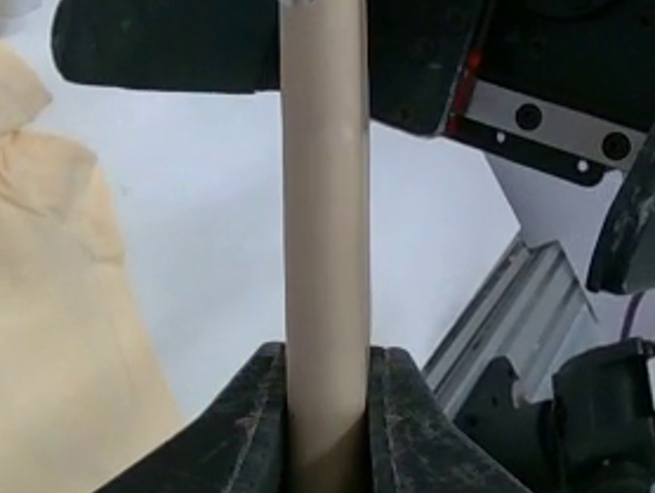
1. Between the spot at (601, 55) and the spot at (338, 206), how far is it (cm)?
10.5
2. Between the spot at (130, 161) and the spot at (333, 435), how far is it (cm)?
36.3
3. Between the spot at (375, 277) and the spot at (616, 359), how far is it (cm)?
15.9
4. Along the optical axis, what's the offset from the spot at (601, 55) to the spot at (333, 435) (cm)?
-8.0
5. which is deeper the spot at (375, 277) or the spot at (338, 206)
spot at (375, 277)
